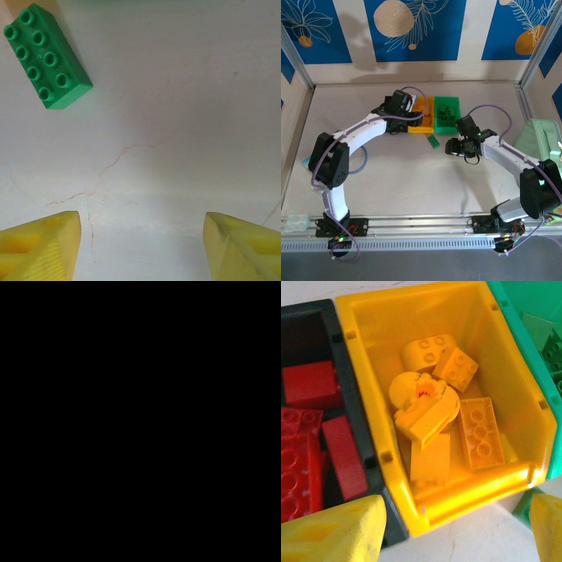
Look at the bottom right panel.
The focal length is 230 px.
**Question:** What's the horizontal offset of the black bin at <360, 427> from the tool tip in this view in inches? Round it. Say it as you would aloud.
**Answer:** Left: two inches.

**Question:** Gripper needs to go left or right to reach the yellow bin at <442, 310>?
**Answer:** Left.

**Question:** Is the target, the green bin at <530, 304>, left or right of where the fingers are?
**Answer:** Right.

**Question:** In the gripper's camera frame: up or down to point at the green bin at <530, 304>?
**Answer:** Up.

